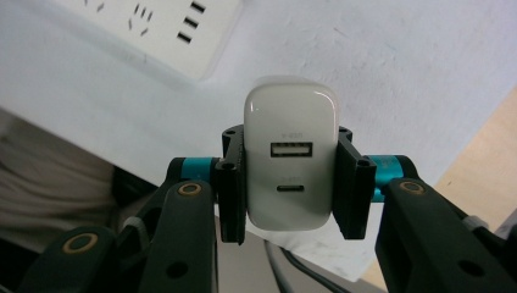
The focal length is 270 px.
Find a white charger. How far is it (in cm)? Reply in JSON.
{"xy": [292, 111], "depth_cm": 9.1}
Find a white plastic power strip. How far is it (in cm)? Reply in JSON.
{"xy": [178, 29], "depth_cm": 23.3}
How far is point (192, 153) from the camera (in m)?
0.293
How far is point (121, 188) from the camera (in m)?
0.556
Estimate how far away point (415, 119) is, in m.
0.276
